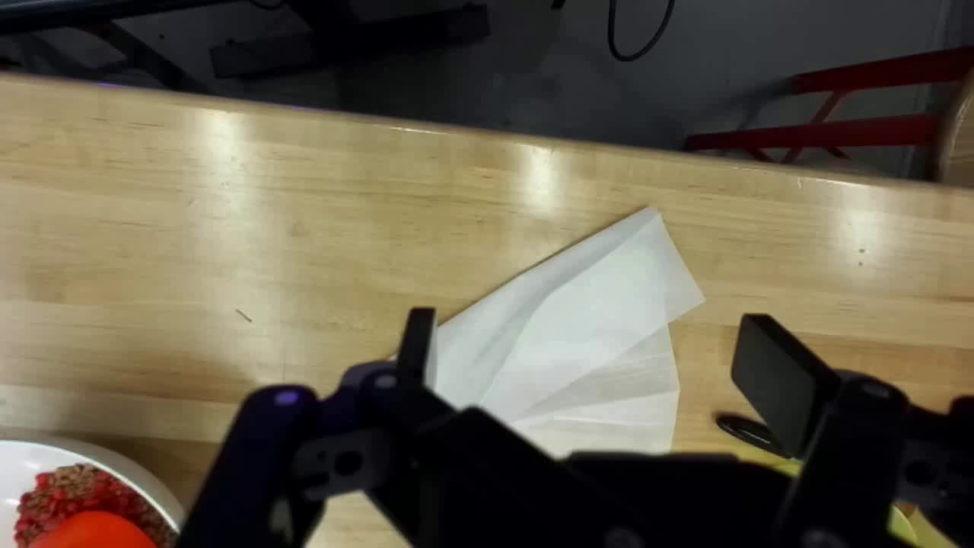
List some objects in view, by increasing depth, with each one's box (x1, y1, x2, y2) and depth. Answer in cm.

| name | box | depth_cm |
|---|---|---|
| white bowl | [0, 438, 183, 548] | 30.3 |
| white paper napkin | [427, 209, 703, 448] | 34.8 |
| red metal stool | [683, 47, 974, 164] | 78.4 |

